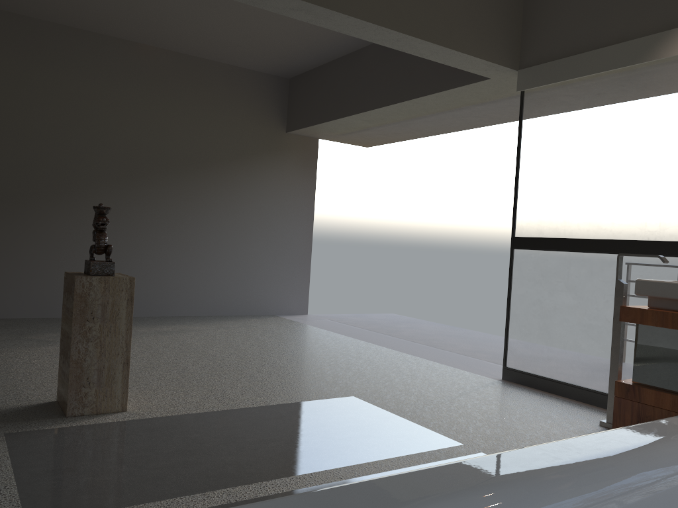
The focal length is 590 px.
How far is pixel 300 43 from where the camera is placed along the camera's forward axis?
20.0 feet

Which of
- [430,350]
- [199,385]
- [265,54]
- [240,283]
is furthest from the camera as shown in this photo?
[240,283]

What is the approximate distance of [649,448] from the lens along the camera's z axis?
1377 mm

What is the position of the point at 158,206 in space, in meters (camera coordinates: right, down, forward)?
(-2.02, -0.47, 6.59)

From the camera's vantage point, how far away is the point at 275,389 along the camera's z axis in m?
3.68

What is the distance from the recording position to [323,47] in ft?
20.3

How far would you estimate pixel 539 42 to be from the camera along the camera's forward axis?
4.23 metres

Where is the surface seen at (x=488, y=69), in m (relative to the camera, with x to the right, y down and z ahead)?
(1.11, -1.33, 4.36)

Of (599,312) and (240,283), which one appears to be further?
(240,283)

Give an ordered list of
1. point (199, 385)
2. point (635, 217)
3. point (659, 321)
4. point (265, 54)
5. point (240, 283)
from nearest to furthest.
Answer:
point (659, 321)
point (199, 385)
point (635, 217)
point (265, 54)
point (240, 283)

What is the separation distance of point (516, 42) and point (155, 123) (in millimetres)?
4005

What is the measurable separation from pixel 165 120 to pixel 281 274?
2324 mm

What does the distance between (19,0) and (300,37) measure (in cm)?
261

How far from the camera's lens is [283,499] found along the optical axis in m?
0.97

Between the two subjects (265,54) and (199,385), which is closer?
(199,385)

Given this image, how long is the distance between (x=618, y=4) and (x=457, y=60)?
1.07 metres

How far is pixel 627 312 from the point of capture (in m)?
3.08

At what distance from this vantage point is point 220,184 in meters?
6.98

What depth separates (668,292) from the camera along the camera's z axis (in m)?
2.97

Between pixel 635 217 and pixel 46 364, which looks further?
pixel 635 217

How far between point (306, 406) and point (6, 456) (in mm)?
1529

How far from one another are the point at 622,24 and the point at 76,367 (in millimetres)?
3764

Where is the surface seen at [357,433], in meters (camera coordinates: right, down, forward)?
(0.09, 0.93, 2.93)
